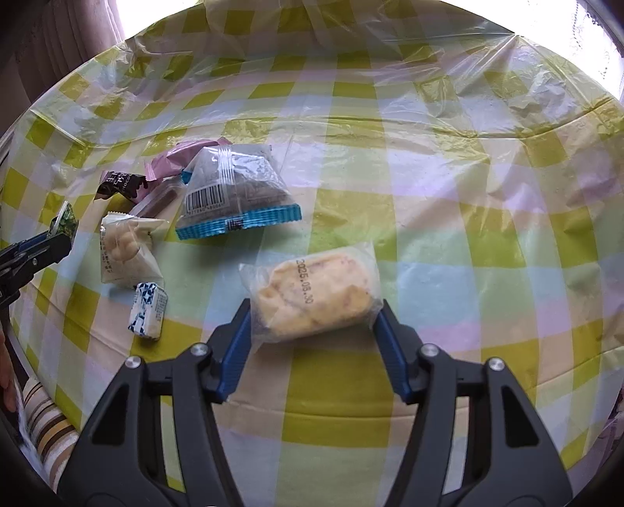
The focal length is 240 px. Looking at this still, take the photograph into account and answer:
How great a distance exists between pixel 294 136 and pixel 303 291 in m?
0.16

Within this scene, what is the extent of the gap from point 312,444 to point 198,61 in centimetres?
54.9

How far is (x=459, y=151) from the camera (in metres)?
0.20

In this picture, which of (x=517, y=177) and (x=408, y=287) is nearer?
(x=408, y=287)

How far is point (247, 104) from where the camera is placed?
260 mm

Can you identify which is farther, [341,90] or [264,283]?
[341,90]

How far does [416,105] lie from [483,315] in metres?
0.24

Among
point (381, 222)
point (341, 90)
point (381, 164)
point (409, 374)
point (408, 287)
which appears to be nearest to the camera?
point (409, 374)

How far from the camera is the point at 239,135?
0.22m

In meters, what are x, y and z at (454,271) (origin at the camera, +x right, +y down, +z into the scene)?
(0.091, 0.018, 0.137)

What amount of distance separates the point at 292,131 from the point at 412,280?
0.574 feet

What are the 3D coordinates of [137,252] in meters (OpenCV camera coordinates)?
(-0.120, 0.007, 0.129)

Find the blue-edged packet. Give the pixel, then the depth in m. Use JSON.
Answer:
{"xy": [238, 194], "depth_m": 0.136}

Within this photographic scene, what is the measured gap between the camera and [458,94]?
8.94 inches

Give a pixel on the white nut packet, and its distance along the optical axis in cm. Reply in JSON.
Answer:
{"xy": [124, 250], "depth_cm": 12.6}

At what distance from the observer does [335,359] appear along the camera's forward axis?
11.6cm

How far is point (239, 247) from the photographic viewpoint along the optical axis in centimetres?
15.2

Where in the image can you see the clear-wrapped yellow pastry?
(317,298)

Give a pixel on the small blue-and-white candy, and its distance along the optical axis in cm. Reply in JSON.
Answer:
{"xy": [148, 312], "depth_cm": 11.7}

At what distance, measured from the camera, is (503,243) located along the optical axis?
14.3 centimetres

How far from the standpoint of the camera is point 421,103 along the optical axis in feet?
0.79
